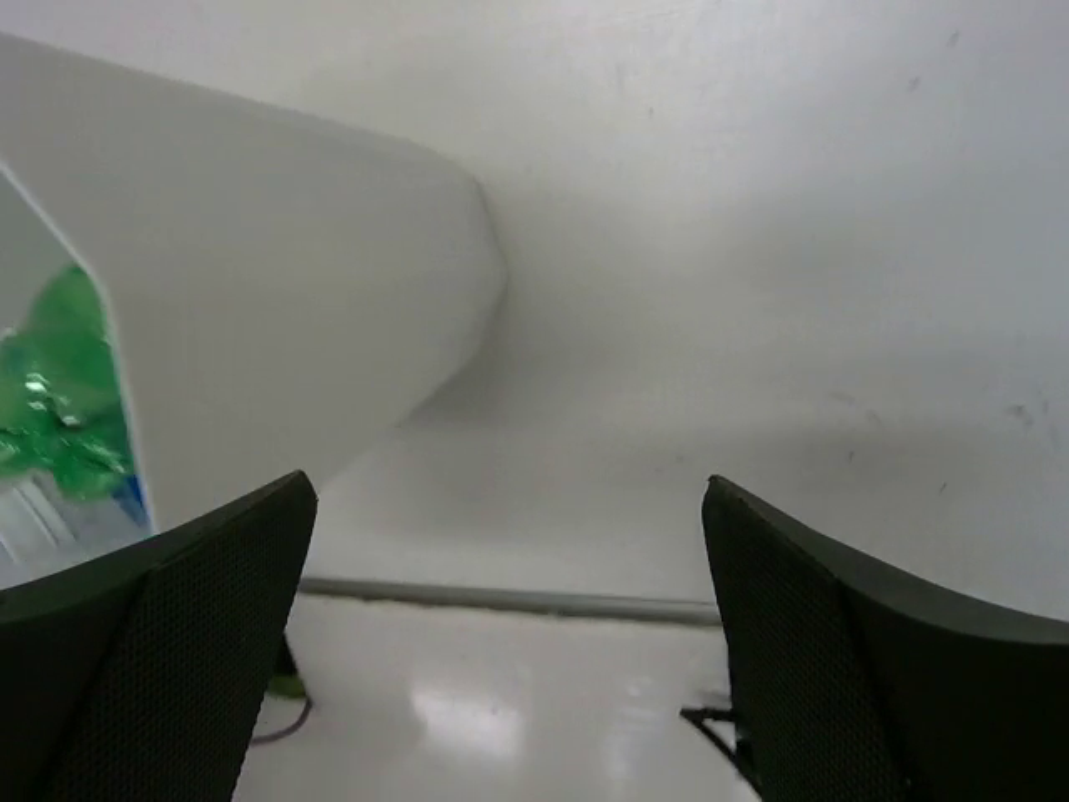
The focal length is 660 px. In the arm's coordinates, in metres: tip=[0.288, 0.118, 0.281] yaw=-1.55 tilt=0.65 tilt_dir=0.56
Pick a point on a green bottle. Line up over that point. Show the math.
Green bottle: pixel (57, 376)
Where the gripper would land: (693, 299)
Error right in the picture ≈ -0.177 m
Error up in the picture ≈ 0.002 m
Picture right, in the arm's axes = (cos(yaw), sin(yaw)) = (cos(-1.55), sin(-1.55)) = (0.021, -1.000)
Picture up, in the arm's axes = (-sin(yaw), cos(yaw)) = (1.000, 0.021)
Move = error right * picture right + error up * picture up = -0.177 * (0.021, -1.000) + 0.002 * (1.000, 0.021) = (-0.002, 0.177) m
Goal = tip + move = (0.288, 0.118) + (-0.002, 0.177) = (0.286, 0.295) m
Length of the move = sqrt((-0.002)^2 + 0.177^2) = 0.177 m
Lined up to begin with (within 0.02 m)? 0.177 >= 0.02, so no
